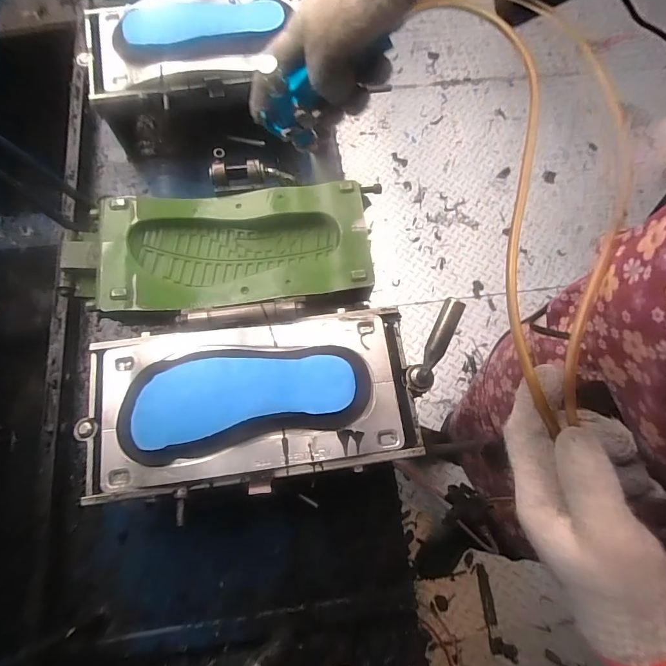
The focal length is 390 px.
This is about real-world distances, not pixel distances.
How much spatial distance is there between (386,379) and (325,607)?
1.064ft

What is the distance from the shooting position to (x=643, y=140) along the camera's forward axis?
5.662ft

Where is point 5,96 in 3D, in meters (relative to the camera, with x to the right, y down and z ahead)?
(-0.999, -0.722, 1.192)

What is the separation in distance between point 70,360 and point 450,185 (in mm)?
1525

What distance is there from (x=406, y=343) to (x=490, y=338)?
11.92 inches

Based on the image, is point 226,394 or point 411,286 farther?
point 411,286

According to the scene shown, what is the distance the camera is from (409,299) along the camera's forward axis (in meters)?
1.462

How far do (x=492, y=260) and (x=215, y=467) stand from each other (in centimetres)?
137.8

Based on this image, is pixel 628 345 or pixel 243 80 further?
pixel 243 80

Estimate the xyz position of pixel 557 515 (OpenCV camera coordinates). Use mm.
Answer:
(125, 102, 221)

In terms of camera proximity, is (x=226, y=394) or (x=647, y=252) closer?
(x=647, y=252)

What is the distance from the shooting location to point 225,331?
0.491 metres

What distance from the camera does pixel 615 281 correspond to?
23.6 cm

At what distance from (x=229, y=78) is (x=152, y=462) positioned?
23.51 inches

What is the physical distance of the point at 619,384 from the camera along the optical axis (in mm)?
264

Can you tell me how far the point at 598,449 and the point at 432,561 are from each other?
3.806ft

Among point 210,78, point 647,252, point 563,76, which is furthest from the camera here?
point 563,76

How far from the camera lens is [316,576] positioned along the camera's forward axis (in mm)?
549

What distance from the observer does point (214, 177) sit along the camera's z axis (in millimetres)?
573

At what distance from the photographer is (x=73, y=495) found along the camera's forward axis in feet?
1.904

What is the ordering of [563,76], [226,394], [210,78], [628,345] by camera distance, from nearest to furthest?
[628,345]
[226,394]
[210,78]
[563,76]

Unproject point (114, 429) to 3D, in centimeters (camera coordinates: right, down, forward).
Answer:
(-25.9, 11.5, 46.7)

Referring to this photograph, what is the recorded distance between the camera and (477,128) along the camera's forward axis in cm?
175.8
